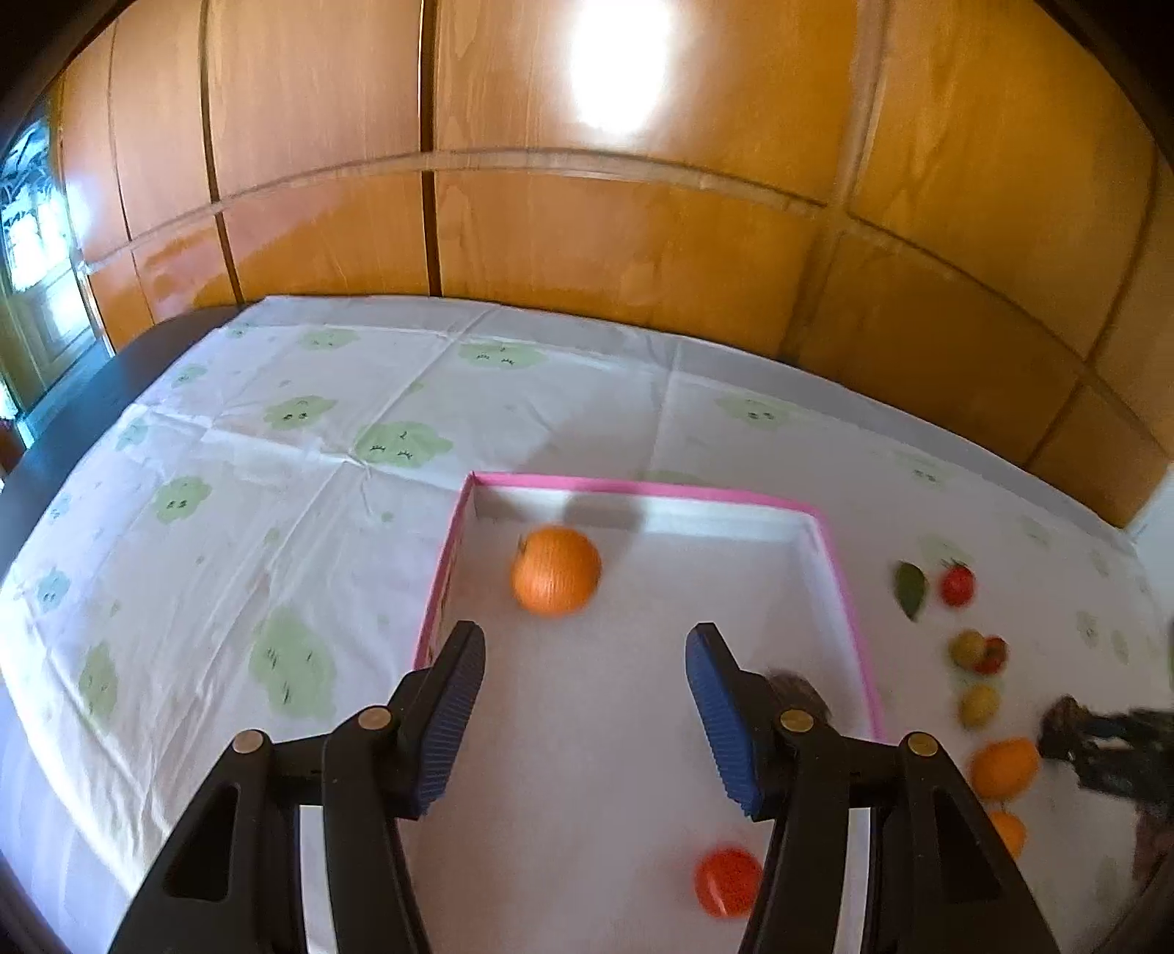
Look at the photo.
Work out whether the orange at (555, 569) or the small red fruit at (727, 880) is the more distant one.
The orange.
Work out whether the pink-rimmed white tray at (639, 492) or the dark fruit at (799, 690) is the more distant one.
The pink-rimmed white tray.
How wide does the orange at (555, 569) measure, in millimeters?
40 millimeters.
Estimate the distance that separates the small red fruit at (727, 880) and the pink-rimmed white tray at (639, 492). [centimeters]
18.0 centimeters.
